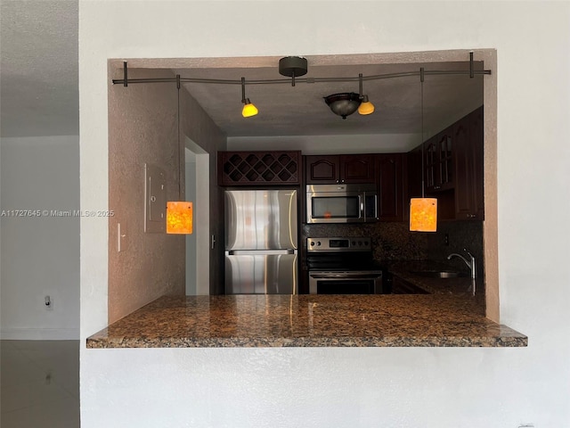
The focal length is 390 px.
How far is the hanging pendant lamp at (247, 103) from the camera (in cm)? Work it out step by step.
Opposite edges: (244, 77), (244, 117)
True size: about 23.0 cm
Size in the image = 117 - 77 = 40 px
Depth = focal length * true size / size in the image = 390 * 23.0 / 40 = 224.2 cm
